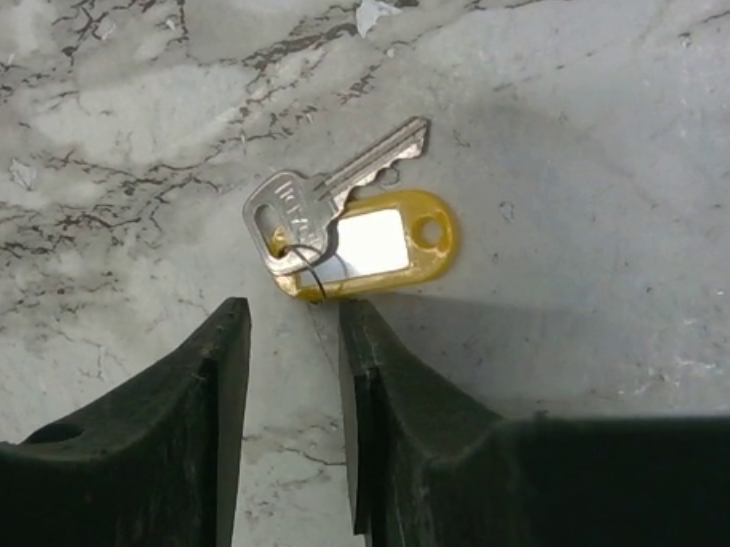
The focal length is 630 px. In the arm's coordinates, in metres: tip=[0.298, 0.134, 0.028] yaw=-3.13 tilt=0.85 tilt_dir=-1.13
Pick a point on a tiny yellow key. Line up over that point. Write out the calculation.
Tiny yellow key: pixel (392, 239)
Going straight down, the gripper lands at: (317, 298)
Error right in the picture: about 0.020 m
Error up in the picture: about 0.016 m
Picture right, in the arm's axes = (cos(yaw), sin(yaw)) = (cos(-3.13), sin(-3.13)) = (-1.000, -0.012)
Picture up, in the arm's axes = (-sin(yaw), cos(yaw)) = (0.012, -1.000)
Move = error right * picture right + error up * picture up = 0.020 * (-1.000, -0.012) + 0.016 * (0.012, -1.000) = (-0.020, -0.016) m
New position = tip + move = (0.298, 0.134) + (-0.020, -0.016) = (0.278, 0.118) m
Length of the move = sqrt((-0.020)^2 + (-0.016)^2) = 0.026 m
Already lined up (within 0.02 m)? 0.026 >= 0.02, so no
